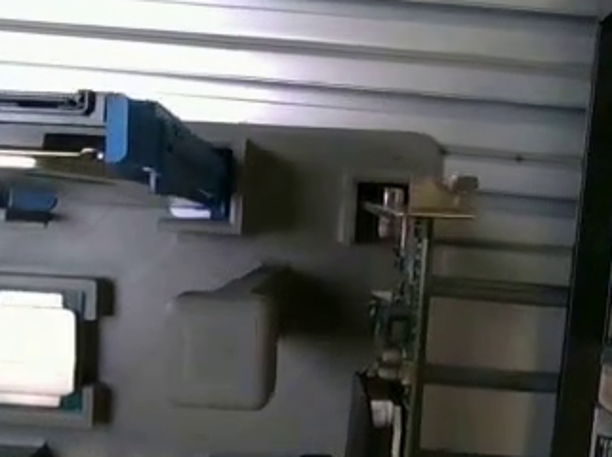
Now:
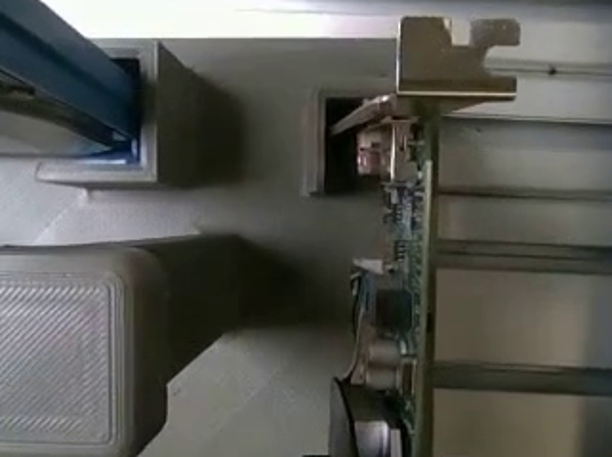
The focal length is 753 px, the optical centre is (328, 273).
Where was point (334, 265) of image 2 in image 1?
[357, 291]
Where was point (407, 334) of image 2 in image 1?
[407, 345]
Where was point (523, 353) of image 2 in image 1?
[489, 360]
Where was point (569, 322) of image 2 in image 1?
[523, 339]
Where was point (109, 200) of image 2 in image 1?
[195, 241]
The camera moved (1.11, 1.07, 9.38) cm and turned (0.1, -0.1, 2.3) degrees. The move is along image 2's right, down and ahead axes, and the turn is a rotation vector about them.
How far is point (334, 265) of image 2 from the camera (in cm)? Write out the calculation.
In image 1: (357, 291)
Lens distortion: small
Corrected for the turn = (357, 291) rotated by (-0.1, 0.1, -2.3) degrees = (359, 291)
Parallax in y = 291 − 265 = 26 px
Pixels from centre = 291 − 273 = 18 px
Depth = (focal length × move down − pixels from centre × move ahead) / parallax = (753 × 1.07 − 18 × 9.38) / 26 = (805.71 − 168.84) / 26 = 636.87 / 26 = 24.5 cm
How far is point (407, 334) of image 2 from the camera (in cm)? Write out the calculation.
In image 1: (407, 345)
Lens distortion: small
Corrected for the turn = (407, 345) rotated by (-0.1, 0.1, -2.3) degrees = (411, 343)
Parallax in y = 343 − 334 = 9 px, too small to triangulate
Depth by eye ≈ 16.2 cm
